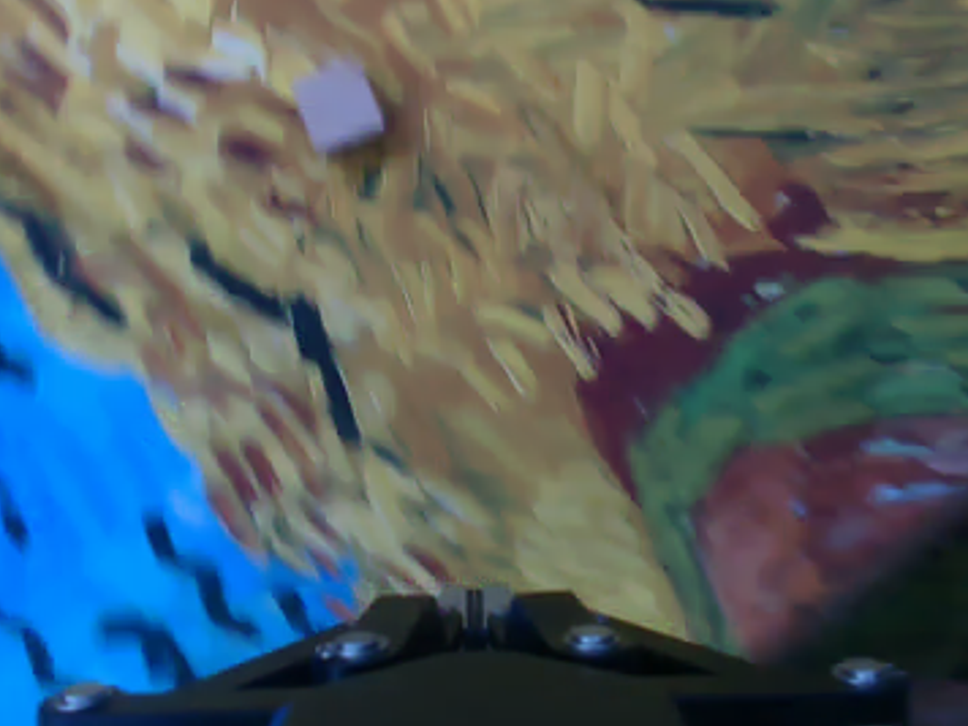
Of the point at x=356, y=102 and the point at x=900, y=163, the point at x=356, y=102 is higher.
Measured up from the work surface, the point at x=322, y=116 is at three centimetres.
